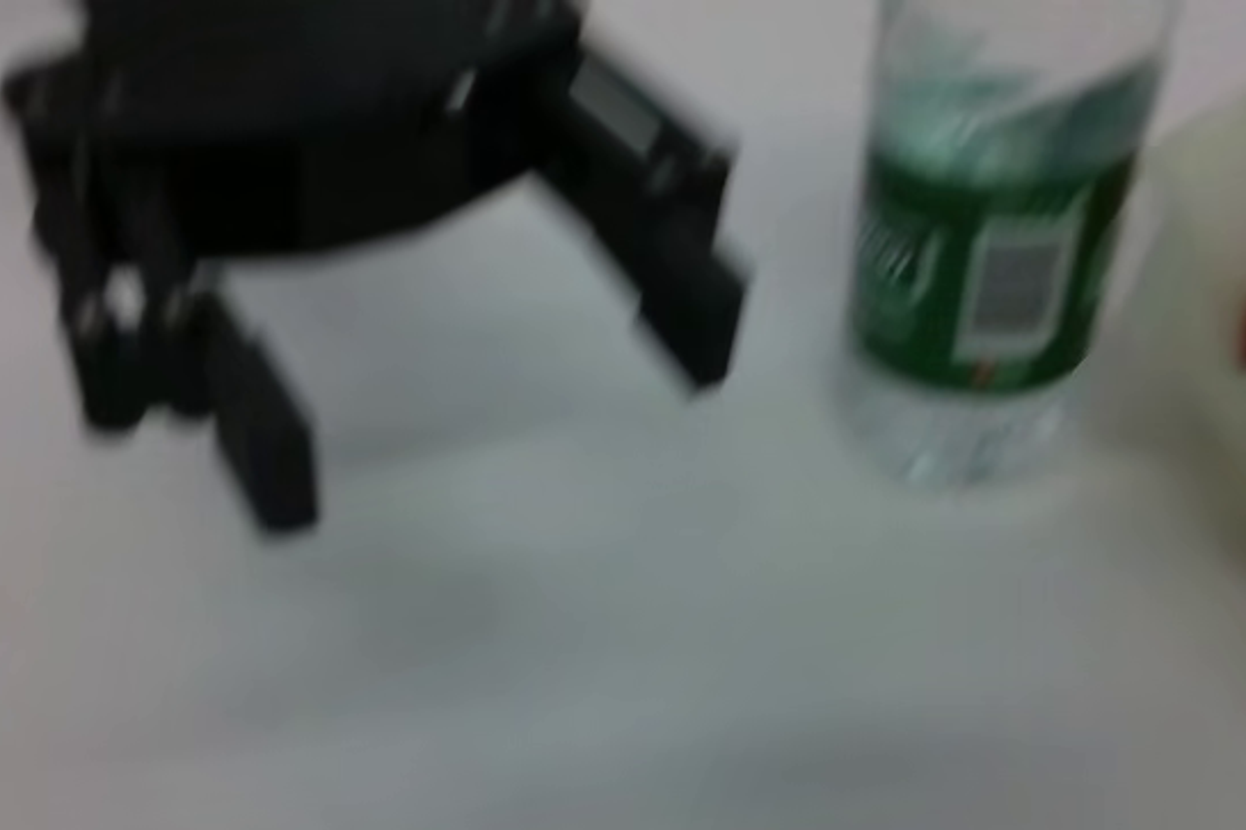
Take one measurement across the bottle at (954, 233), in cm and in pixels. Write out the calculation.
Real size ~ 5.5 cm
Opposite edges: (859, 223), (1114, 250)
Apparent size = sqrt((1114 - 859)**2 + (250 - 223)**2) = 256 px
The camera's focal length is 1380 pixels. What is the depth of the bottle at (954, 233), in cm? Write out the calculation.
Distance from the camera = focal length * real size / apparent size = 1380 * 5.5 / 256 = 29.6 cm
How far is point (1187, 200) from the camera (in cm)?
33.5
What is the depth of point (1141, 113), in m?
0.285
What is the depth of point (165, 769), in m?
0.286
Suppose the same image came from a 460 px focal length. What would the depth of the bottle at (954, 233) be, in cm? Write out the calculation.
Distance from the camera = focal length * real size / apparent size = 460 * 5.5 / 256 = 9.9 cm
